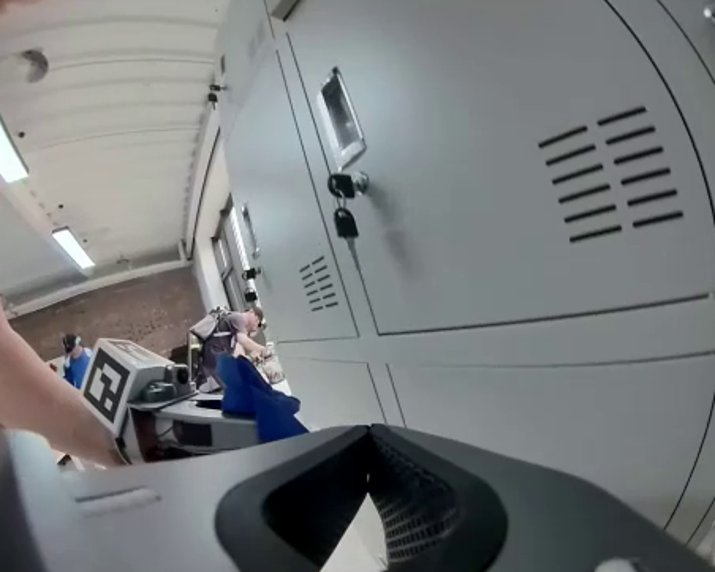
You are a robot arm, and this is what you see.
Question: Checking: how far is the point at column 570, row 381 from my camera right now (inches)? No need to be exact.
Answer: 4

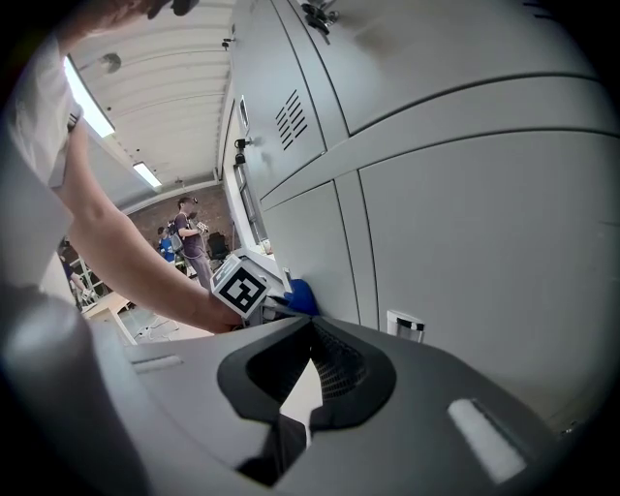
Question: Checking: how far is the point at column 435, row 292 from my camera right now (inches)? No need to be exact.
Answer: 4

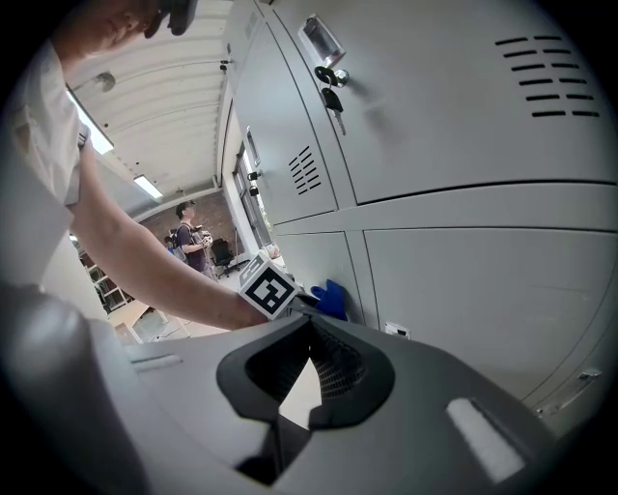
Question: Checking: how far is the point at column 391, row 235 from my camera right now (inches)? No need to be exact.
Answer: 6

